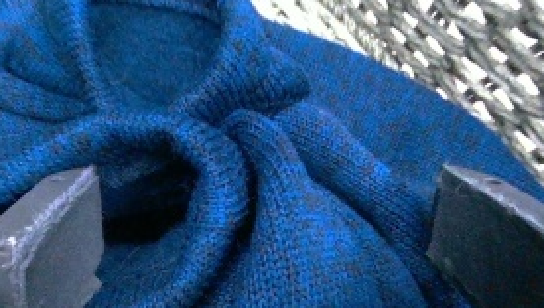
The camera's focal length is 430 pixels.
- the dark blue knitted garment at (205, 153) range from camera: 8.3 cm.
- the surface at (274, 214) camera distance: 7.8 cm.
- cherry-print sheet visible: False.
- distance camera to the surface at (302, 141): 9.5 cm.
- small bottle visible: False.
